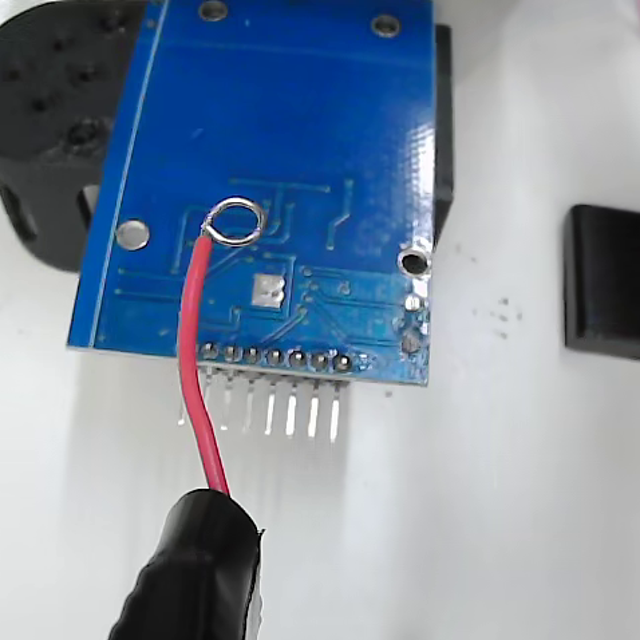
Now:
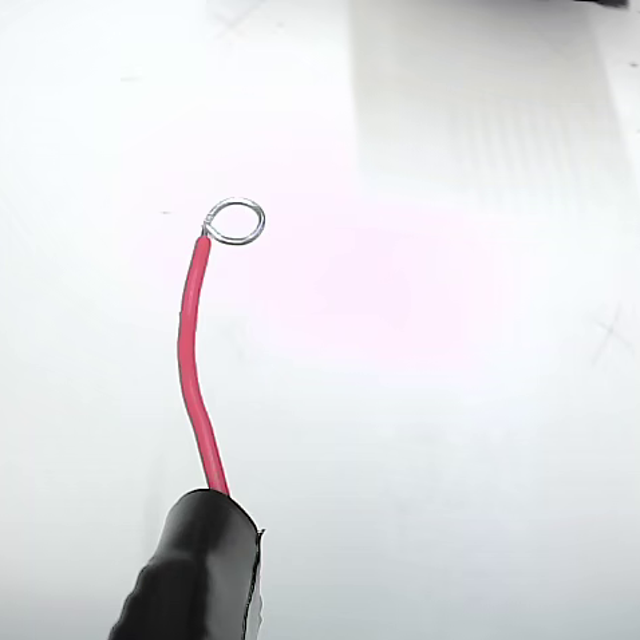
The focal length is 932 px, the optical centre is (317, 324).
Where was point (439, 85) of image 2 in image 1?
[155, 421]
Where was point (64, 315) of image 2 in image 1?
out of view
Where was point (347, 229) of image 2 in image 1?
[45, 582]
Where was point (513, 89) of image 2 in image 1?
[232, 428]
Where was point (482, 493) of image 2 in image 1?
out of view
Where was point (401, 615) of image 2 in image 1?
out of view
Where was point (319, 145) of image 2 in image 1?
[30, 487]
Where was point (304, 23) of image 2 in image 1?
[38, 330]
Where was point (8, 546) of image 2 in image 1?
out of view
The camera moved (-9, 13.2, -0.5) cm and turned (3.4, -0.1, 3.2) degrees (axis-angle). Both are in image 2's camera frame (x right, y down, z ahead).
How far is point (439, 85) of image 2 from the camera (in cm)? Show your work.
Same point in image 1: (155, 421)
Lens distortion: too large to triangulate
Estimated depth: about 29.7 cm
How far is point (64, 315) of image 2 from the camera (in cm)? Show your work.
Same point in image 1: out of view, so can't triangulate
Estimated depth: about 26.1 cm
